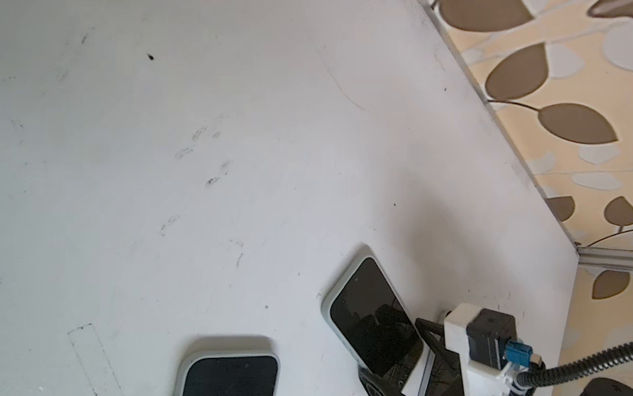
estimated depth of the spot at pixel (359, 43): 35 centimetres.
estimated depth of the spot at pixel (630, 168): 51 centimetres.
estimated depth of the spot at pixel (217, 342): 26 centimetres.
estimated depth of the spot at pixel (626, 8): 35 centimetres.
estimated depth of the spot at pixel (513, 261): 54 centimetres.
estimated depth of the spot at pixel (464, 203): 46 centimetres.
